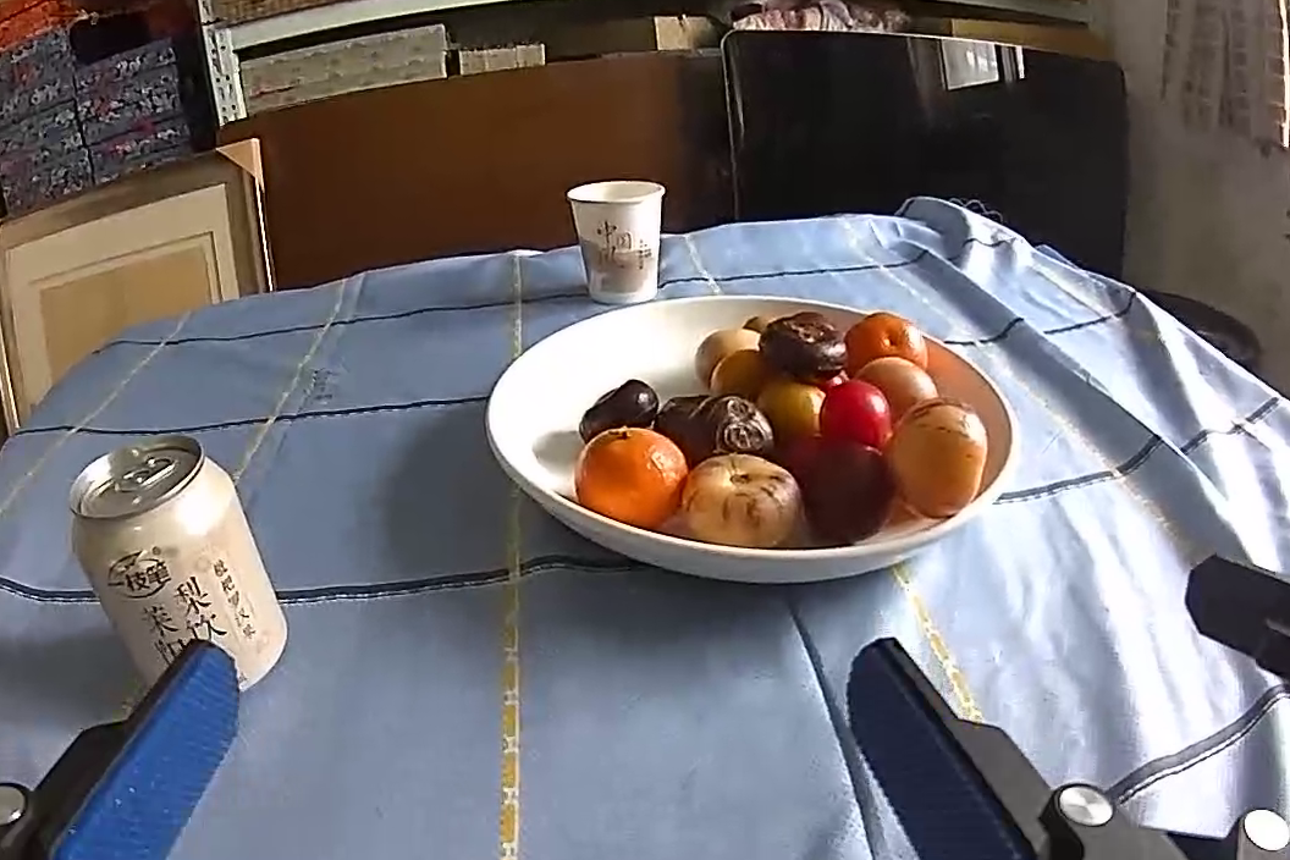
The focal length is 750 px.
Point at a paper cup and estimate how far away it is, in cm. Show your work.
Pixel: (615, 242)
Edge pixels: (578, 242), (660, 242)
Size in the image = 660 - 578 = 82 px
Actual size ≈ 6.2 cm
Depth = focal length * actual size / size in the image = 750 * 6.2 / 82 = 56.7 cm
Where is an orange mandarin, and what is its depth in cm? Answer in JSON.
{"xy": [633, 472], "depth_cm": 29.2}
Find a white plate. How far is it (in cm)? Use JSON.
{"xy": [542, 392], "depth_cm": 39.6}
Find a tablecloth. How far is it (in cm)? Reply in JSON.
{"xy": [518, 797], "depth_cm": 21.5}
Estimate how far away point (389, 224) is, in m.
1.33
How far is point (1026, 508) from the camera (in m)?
0.30
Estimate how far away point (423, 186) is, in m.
1.31
